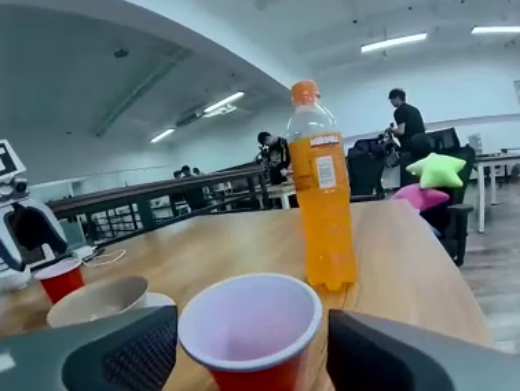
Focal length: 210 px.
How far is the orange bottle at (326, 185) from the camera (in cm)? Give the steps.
Physical size ~ 5.8 cm
Endpoints: (295, 190), (348, 183)
Size in pixels = sqrt((348 - 295)**2 + (190 - 183)**2) = 53 px
Depth = focal length * physical size / size in pixels = 210 * 5.8 / 53 = 23.0 cm
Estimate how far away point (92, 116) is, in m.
4.583
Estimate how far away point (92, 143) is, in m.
5.445
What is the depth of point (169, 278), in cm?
34.9
